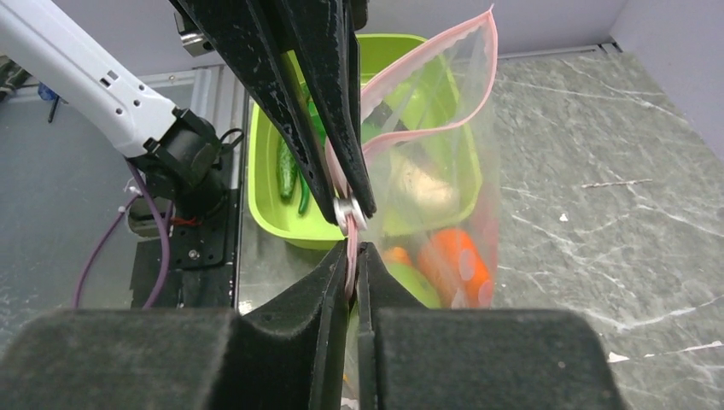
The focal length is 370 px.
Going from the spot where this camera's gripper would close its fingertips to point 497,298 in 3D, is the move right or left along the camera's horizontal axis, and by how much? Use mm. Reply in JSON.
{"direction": "right", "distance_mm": 160}

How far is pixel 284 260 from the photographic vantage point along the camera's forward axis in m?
0.47

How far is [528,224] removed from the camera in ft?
1.63

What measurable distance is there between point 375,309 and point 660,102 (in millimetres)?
746

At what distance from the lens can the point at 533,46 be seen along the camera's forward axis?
0.73 m

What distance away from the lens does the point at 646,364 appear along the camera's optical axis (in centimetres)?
40.2

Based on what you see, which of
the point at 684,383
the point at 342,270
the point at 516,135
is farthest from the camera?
the point at 516,135

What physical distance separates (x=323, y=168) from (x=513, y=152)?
1.623ft

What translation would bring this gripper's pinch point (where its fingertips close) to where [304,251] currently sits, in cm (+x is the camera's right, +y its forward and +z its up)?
(-7.7, 33.0, -4.4)

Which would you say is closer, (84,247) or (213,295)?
(213,295)

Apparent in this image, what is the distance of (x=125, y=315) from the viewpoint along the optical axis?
1.30 inches

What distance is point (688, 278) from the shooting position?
45.2 centimetres

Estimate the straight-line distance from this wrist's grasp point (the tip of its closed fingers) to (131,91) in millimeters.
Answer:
337

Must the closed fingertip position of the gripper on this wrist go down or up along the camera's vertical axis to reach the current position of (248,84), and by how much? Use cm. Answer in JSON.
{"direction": "up", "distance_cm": 5.5}

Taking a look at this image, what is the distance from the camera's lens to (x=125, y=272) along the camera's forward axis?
46.3 cm

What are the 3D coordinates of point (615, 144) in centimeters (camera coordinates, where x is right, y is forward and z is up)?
(38.2, 56.6, 9.0)

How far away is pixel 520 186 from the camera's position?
528mm

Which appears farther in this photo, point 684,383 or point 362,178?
point 684,383

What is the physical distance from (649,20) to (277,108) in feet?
2.62

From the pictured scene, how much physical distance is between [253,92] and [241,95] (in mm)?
570

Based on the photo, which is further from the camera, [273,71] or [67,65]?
[67,65]

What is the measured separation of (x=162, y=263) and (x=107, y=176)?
0.676 feet

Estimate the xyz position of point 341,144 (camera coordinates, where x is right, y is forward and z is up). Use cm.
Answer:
(-0.9, 12.7, 2.0)

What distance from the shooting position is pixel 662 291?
0.44 meters

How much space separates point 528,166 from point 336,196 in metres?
0.48

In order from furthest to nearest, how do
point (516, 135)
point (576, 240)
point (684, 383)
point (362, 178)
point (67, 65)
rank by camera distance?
point (516, 135) → point (576, 240) → point (684, 383) → point (67, 65) → point (362, 178)

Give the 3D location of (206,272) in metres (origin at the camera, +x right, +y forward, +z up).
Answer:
(-0.203, 0.462, -0.087)
